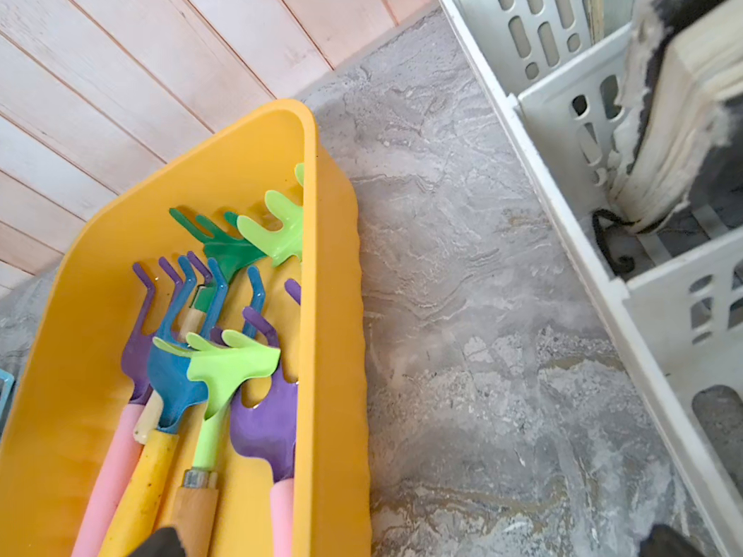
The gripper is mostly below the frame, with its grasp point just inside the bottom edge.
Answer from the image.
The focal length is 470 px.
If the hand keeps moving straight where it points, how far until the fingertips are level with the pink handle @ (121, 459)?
Something like 16 centimetres.

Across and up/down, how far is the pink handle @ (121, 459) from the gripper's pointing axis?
It's 19 centimetres left and 14 centimetres down.

